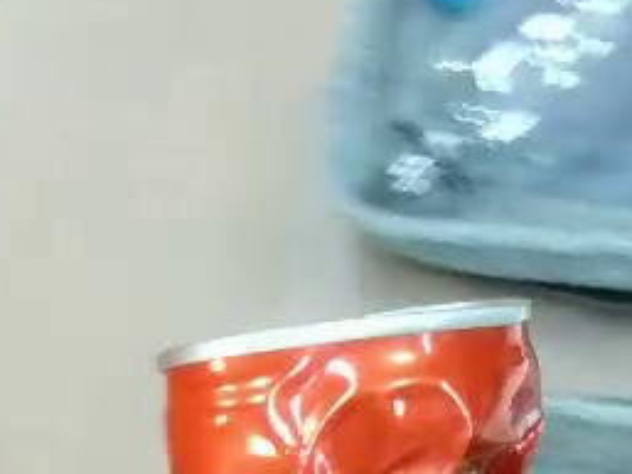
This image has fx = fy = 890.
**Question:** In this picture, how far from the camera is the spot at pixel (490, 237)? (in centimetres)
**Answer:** 31.9

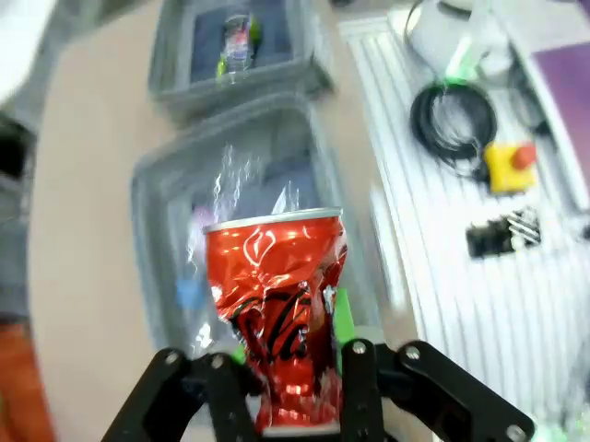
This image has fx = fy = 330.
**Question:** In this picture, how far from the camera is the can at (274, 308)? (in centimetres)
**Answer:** 10.8

